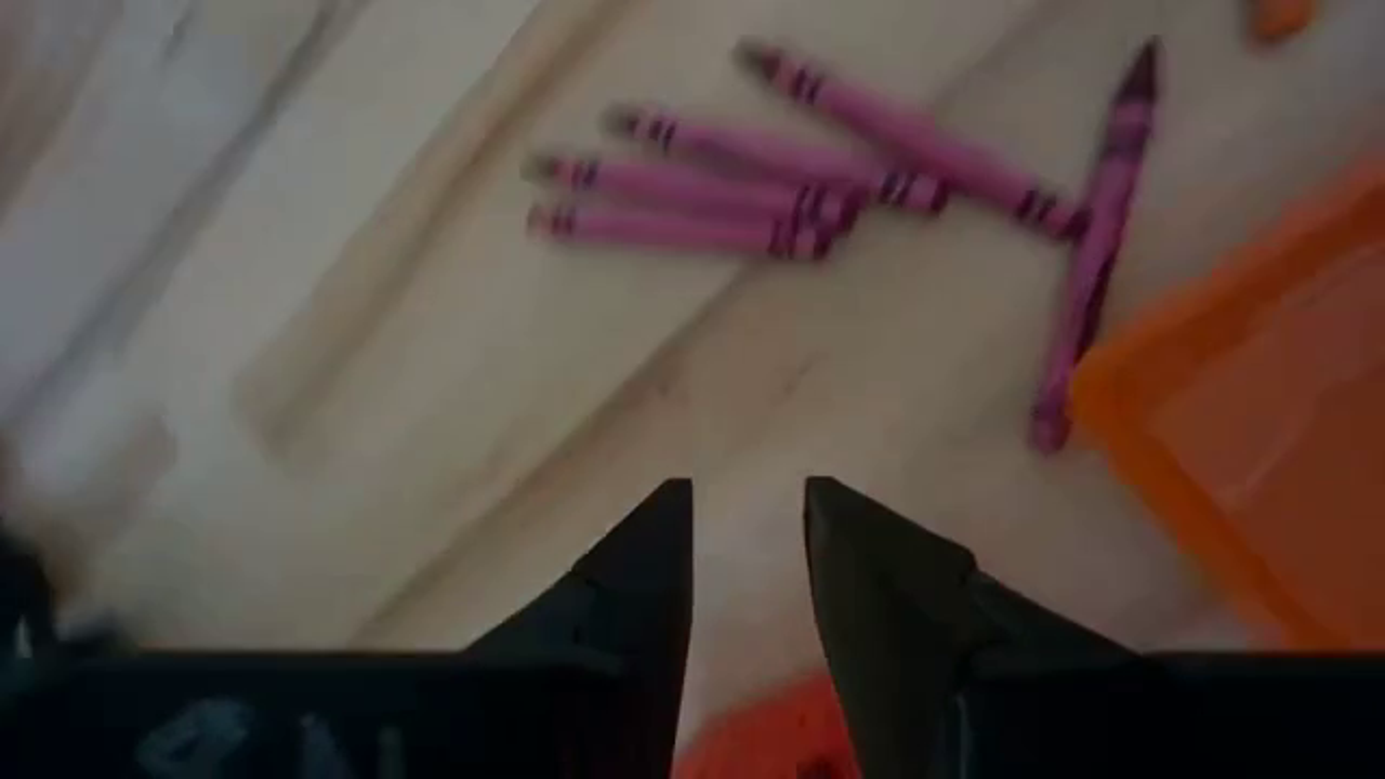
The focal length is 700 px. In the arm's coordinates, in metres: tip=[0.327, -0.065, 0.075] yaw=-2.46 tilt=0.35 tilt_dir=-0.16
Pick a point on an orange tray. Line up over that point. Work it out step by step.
Orange tray: at (1228, 397)
Where the gripper would land: (808, 439)
Offset right in the image ≈ 0.096 m
Offset up in the image ≈ 0.014 m
Image right, in the arm's axes = (cos(yaw), sin(yaw)) = (cos(-2.46), sin(-2.46)) = (-0.777, -0.630)
Image up, in the arm's axes = (-sin(yaw), cos(yaw)) = (0.630, -0.777)
Move = offset right * image right + offset up * image up = 0.096 * (-0.777, -0.630) + 0.014 * (0.630, -0.777) = (-0.066, -0.071) m
Target = tip + move = (0.327, -0.065) + (-0.066, -0.071) = (0.261, -0.136) m
Distance to move = sqrt((-0.066)^2 + (-0.071)^2) = 0.097 m
Lined up before the move (within 0.02 m)? 0.097 >= 0.02, so no
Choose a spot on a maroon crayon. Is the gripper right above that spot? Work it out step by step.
Maroon crayon: at (782, 239)
Where the gripper would land: (808, 439)
Offset right in the image ≈ -0.007 m
Offset up in the image ≈ 0.052 m
Image right, in the arm's axes = (cos(yaw), sin(yaw)) = (cos(-2.46), sin(-2.46)) = (-0.777, -0.630)
Image up, in the arm's axes = (-sin(yaw), cos(yaw)) = (0.630, -0.777)
Move = offset right * image right + offset up * image up = -0.007 * (-0.777, -0.630) + 0.052 * (0.630, -0.777) = (0.038, -0.036) m
Target = tip + move = (0.327, -0.065) + (0.038, -0.036) = (0.365, -0.101) m
Distance to move = sqrt(0.038^2 + (-0.036)^2) = 0.052 m
Lined up (within 0.02 m)? 0.052 >= 0.02, so no
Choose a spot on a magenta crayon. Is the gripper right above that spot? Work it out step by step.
Magenta crayon: at (948, 159)
Where the gripper would land: (808, 439)
Offset right in the image ≈ 0.033 m
Offset up in the image ≈ 0.070 m
Image right, in the arm's axes = (cos(yaw), sin(yaw)) = (cos(-2.46), sin(-2.46)) = (-0.777, -0.630)
Image up, in the arm's axes = (-sin(yaw), cos(yaw)) = (0.630, -0.777)
Move = offset right * image right + offset up * image up = 0.033 * (-0.777, -0.630) + 0.070 * (0.630, -0.777) = (0.018, -0.075) m
Target = tip + move = (0.327, -0.065) + (0.018, -0.075) = (0.345, -0.140) m
Distance to move = sqrt(0.018^2 + (-0.075)^2) = 0.077 m
Lined up (within 0.02 m)? 0.077 >= 0.02, so no
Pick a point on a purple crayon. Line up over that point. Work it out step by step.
Purple crayon: at (652, 182)
Where the gripper would land: (808, 439)
Offset right in the image ≈ -0.040 m
Offset up in the image ≈ 0.068 m
Image right, in the arm's axes = (cos(yaw), sin(yaw)) = (cos(-2.46), sin(-2.46)) = (-0.777, -0.630)
Image up, in the arm's axes = (-sin(yaw), cos(yaw)) = (0.630, -0.777)
Move = offset right * image right + offset up * image up = -0.040 * (-0.777, -0.630) + 0.068 * (0.630, -0.777) = (0.074, -0.028) m
Target = tip + move = (0.327, -0.065) + (0.074, -0.028) = (0.401, -0.093) m
Distance to move = sqrt(0.074^2 + (-0.028)^2) = 0.079 m
Lined up before the move (within 0.02 m)? 0.079 >= 0.02, so no
